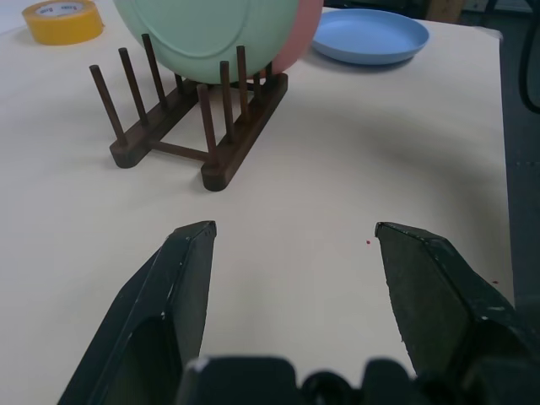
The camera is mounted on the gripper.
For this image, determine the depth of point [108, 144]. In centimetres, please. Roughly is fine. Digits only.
35
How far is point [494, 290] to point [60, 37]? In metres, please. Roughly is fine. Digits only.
0.66
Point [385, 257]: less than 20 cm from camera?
Yep.
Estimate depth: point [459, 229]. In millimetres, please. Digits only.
267
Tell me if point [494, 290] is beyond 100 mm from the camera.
Nope.
